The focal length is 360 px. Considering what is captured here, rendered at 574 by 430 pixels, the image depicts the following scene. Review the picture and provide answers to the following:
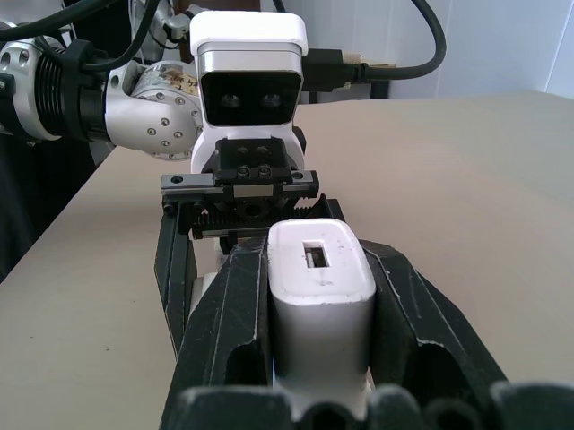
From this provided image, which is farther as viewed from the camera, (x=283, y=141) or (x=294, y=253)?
(x=283, y=141)

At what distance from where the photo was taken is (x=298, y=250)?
0.265ft

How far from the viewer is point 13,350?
18.5 centimetres

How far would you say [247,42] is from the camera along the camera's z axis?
5.07 inches

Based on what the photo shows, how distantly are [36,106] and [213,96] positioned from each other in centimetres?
14.9

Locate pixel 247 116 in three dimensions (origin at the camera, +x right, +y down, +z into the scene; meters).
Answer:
(-0.015, -0.044, 0.159)

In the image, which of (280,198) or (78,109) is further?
(78,109)

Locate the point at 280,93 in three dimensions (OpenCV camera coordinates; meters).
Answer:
(-0.001, -0.050, 0.146)

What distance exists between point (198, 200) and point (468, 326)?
117 mm

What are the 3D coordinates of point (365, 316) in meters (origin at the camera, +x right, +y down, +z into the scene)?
(0.016, 0.020, 0.070)

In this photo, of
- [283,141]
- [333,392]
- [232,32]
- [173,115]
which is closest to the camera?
[333,392]

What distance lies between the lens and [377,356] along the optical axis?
0.238 ft

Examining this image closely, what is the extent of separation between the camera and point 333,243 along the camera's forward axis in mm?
83

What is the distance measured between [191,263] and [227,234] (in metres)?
0.03

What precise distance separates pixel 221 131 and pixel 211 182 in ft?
0.10

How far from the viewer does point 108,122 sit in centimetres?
22.7

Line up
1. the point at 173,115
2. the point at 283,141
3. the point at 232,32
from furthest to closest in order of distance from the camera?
the point at 173,115
the point at 283,141
the point at 232,32

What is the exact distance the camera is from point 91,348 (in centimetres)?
18.4

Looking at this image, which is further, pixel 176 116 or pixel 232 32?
pixel 176 116

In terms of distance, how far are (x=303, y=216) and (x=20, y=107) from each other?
0.19 metres

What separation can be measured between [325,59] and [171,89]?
11.4 cm

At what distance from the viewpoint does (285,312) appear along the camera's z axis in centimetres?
6.8

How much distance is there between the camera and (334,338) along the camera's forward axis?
0.07 m
